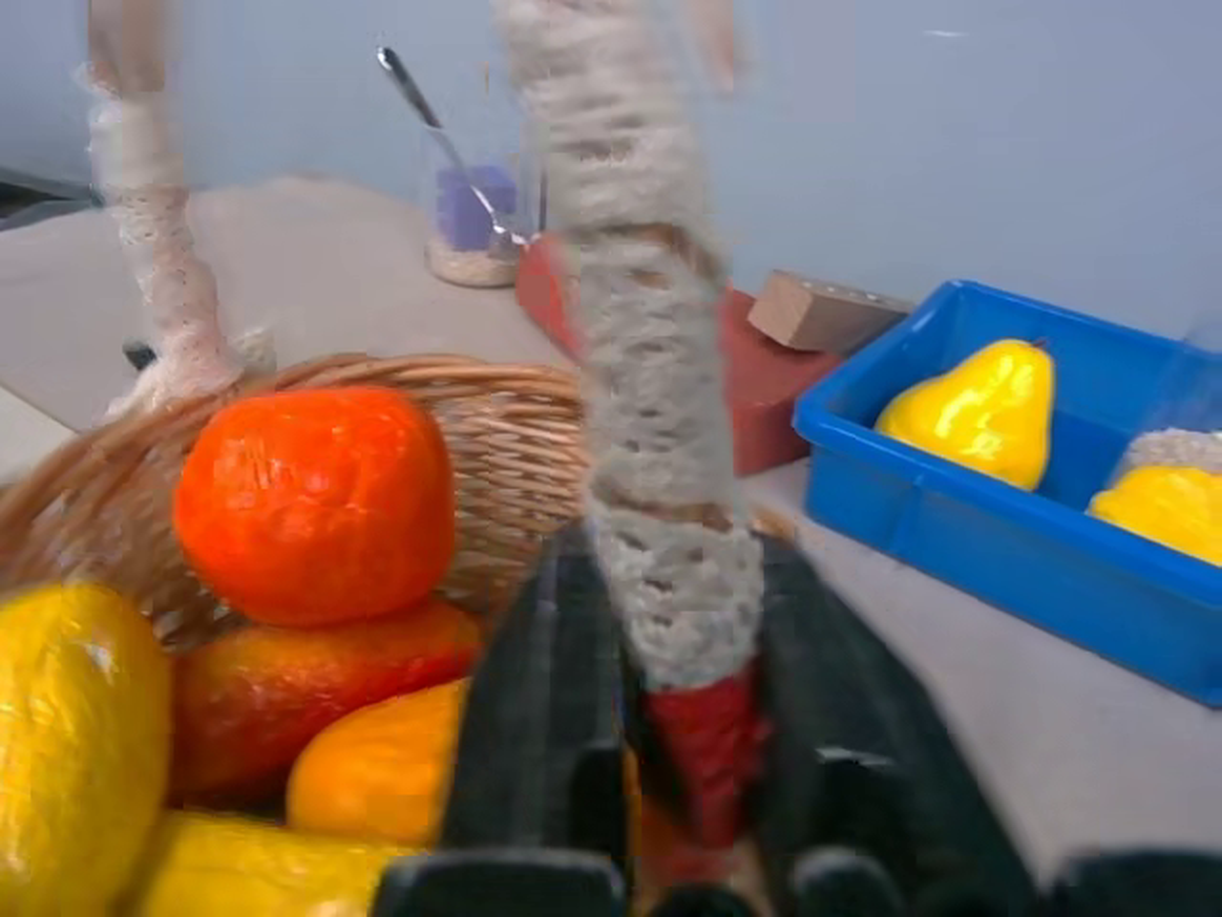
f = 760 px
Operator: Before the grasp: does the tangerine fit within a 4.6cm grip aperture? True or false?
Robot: false
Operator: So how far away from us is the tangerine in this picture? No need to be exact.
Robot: 17cm
